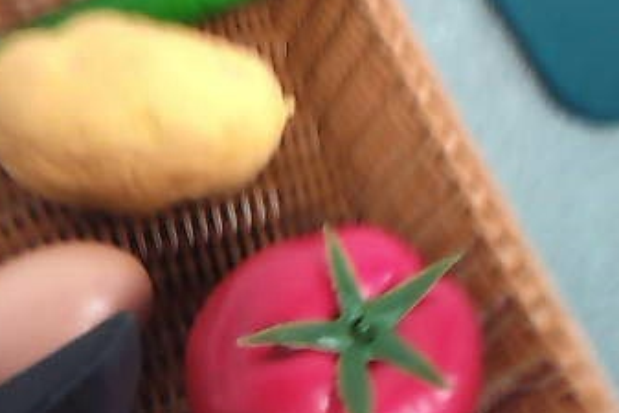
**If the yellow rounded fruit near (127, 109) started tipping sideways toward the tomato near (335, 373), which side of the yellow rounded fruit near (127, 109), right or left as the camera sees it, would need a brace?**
right

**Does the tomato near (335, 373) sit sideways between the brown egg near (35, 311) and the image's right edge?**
yes

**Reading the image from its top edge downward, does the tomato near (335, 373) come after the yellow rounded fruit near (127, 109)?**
yes

